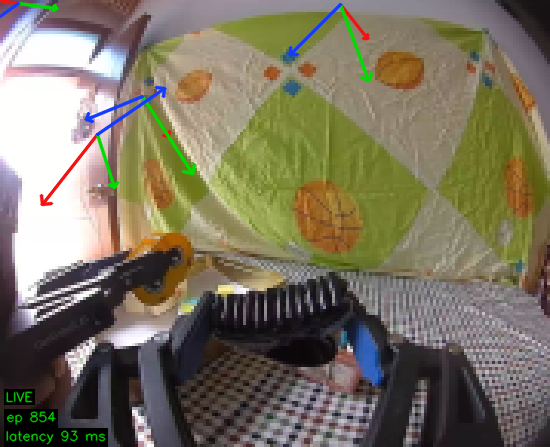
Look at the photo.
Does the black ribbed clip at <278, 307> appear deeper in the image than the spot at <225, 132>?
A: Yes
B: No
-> B: No
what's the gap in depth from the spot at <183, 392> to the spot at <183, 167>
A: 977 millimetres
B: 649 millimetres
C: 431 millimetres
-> C: 431 millimetres
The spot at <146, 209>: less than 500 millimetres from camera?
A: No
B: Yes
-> A: No
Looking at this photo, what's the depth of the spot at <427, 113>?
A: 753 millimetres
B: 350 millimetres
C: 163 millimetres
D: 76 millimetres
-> B: 350 millimetres
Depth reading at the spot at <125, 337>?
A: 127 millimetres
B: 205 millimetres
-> B: 205 millimetres
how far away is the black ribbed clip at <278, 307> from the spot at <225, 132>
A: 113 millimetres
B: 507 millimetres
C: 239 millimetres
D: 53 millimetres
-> B: 507 millimetres
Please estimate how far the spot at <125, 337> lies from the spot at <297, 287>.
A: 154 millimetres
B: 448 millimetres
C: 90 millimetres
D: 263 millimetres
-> D: 263 millimetres
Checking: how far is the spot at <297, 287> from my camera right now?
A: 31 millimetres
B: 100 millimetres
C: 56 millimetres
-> B: 100 millimetres
